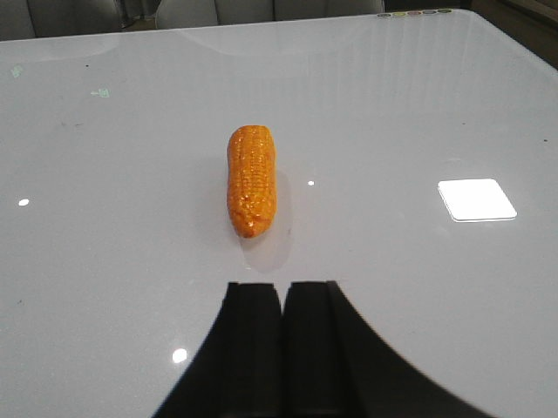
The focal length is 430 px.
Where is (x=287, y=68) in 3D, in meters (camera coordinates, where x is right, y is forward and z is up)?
(0.016, 0.636, 0.193)

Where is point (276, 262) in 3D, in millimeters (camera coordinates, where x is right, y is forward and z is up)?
(0, 320, -48)

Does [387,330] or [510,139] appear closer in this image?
[387,330]

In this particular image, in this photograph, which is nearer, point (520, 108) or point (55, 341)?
point (55, 341)

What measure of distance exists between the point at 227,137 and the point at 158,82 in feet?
0.69

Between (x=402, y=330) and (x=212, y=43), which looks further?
(x=212, y=43)

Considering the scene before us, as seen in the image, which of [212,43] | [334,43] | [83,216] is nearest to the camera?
[83,216]

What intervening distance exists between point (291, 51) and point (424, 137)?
328 mm

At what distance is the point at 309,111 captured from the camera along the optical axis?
51.9cm

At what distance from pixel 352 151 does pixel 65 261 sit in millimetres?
280

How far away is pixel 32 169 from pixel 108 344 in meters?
0.26

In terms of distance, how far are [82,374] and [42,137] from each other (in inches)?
13.62

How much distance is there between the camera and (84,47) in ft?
2.57

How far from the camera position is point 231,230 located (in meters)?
0.35

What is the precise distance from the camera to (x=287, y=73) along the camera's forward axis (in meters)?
0.62

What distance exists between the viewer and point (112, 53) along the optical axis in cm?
74.4

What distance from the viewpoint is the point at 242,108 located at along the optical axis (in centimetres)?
53.5

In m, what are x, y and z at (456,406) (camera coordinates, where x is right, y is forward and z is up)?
(0.029, 0.069, -0.033)

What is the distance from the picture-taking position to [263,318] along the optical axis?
0.10 m

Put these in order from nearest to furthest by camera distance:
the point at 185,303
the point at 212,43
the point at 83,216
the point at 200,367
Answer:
the point at 200,367 < the point at 185,303 < the point at 83,216 < the point at 212,43

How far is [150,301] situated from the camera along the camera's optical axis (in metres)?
0.30

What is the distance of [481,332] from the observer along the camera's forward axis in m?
0.26

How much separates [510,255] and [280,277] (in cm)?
16.6
